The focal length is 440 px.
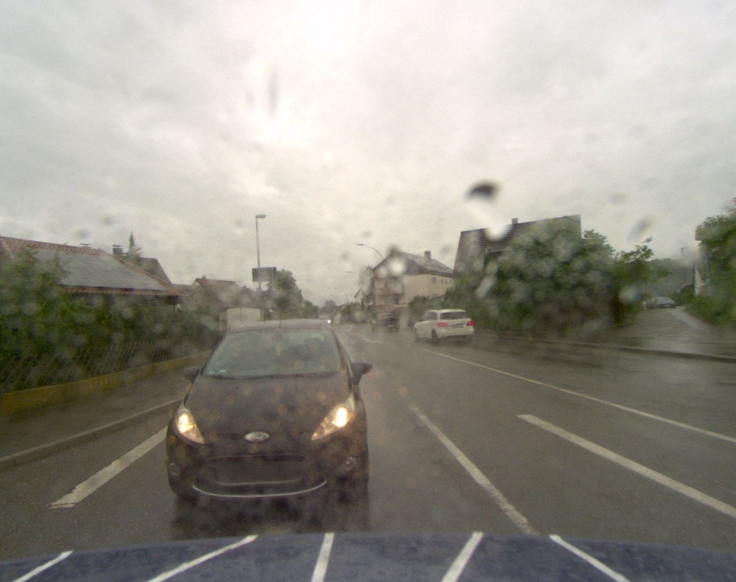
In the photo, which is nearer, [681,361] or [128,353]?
[128,353]

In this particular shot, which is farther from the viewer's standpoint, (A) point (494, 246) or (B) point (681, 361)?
(A) point (494, 246)

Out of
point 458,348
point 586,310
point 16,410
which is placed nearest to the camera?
point 16,410

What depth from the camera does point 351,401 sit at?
4056mm

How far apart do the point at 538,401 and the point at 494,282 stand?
19.2 meters

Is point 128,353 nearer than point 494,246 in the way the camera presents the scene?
Yes

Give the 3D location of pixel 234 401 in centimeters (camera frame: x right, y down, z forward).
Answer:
(-117, 96, 367)

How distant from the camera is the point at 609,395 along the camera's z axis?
27.2ft

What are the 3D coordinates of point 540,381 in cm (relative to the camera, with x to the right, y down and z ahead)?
(370, 199, 986)

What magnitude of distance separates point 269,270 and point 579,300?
691 inches

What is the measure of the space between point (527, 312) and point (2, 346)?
21.7m

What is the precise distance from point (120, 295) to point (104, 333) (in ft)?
28.8

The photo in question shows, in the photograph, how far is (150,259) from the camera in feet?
173

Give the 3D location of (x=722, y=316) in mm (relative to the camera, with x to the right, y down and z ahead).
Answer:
(14420, 1085, 19378)

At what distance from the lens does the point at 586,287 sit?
70.1 feet

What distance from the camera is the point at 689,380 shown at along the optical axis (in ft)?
31.5

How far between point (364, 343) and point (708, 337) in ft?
44.5

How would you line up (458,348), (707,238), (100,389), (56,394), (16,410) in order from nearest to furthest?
1. (16,410)
2. (56,394)
3. (100,389)
4. (458,348)
5. (707,238)

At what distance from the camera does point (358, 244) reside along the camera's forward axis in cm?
5363

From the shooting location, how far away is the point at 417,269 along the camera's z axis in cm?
6940

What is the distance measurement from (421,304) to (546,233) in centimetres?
1931

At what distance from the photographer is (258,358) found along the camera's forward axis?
5.27 metres

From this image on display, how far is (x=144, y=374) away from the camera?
970 centimetres
